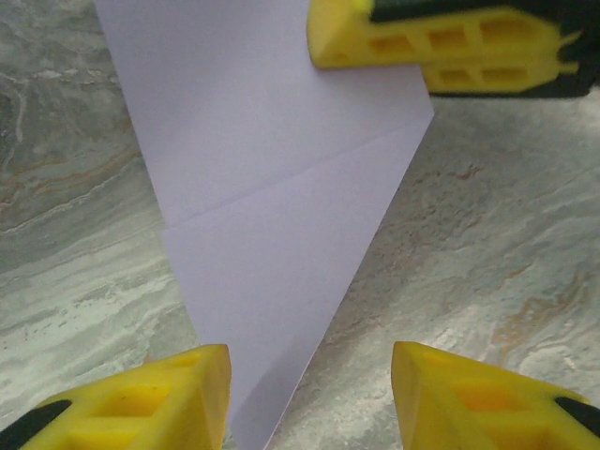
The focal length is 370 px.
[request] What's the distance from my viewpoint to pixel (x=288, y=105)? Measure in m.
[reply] I'd say 0.107 meters.
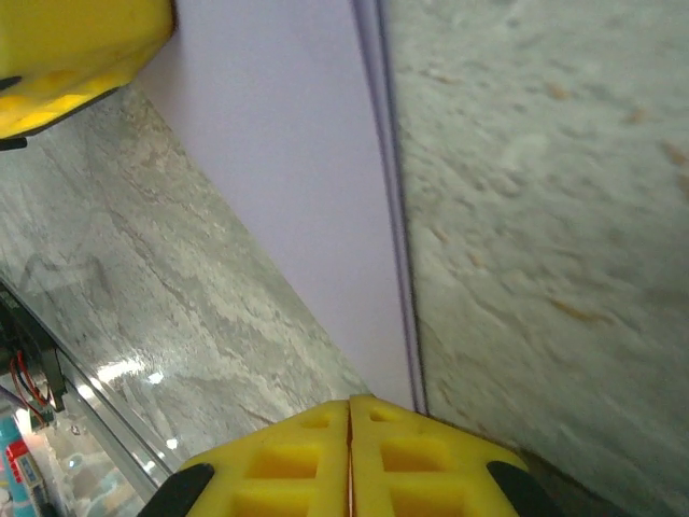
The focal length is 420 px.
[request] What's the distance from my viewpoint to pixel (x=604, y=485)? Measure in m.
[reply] I'd say 0.063 meters.
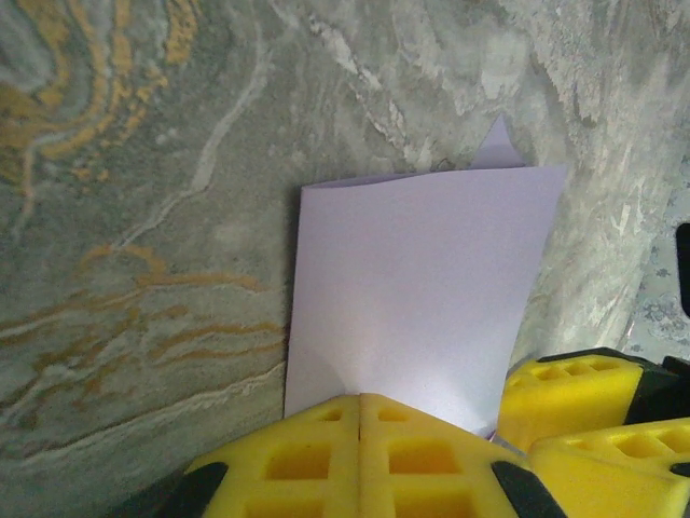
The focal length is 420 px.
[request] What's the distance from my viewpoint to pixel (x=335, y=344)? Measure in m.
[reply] I'd say 0.080 meters.
